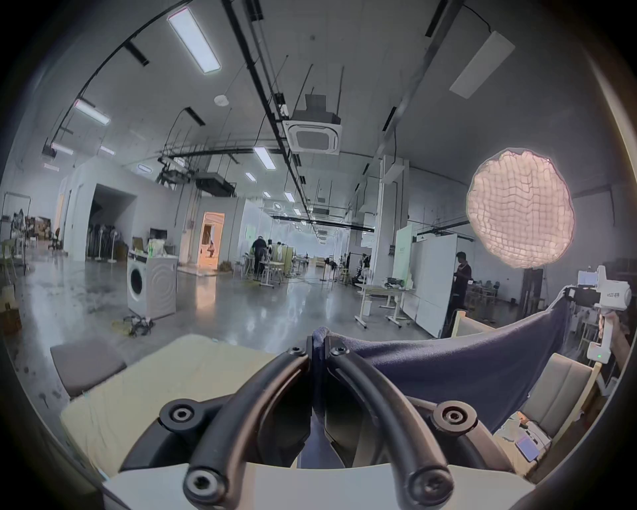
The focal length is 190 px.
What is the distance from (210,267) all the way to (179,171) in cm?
406.8

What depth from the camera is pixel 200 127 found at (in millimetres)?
4986

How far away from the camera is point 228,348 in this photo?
1045 mm

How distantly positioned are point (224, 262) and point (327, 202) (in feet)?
16.74

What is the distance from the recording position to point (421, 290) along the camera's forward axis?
137.98 inches

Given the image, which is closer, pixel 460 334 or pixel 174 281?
pixel 460 334

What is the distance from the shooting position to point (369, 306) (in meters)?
3.90

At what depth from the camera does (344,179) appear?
823.5 centimetres

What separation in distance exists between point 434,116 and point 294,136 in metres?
3.83

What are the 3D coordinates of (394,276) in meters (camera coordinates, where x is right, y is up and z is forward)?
(1.898, -0.514, 4.454)

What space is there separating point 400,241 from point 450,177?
187.87 inches

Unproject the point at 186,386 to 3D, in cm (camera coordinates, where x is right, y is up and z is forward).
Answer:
(-60.7, -60.3, 58.9)

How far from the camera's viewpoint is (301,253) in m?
7.73

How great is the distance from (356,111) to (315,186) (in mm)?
4366

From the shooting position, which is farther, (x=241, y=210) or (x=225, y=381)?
(x=241, y=210)

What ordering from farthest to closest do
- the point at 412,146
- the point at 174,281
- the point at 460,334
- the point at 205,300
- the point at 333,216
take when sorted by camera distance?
the point at 333,216 → the point at 412,146 → the point at 205,300 → the point at 174,281 → the point at 460,334

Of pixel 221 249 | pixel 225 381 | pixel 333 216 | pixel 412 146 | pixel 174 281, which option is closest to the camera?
pixel 225 381

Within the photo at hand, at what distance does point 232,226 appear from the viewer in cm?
687.5

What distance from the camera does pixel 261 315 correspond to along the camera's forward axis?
315.7 cm

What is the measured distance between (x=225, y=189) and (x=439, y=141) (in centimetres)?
775.3

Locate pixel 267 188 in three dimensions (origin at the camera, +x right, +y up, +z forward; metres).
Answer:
(-2.244, 2.956, 7.816)

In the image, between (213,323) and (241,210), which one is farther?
(241,210)

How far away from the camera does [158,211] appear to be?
5363 mm
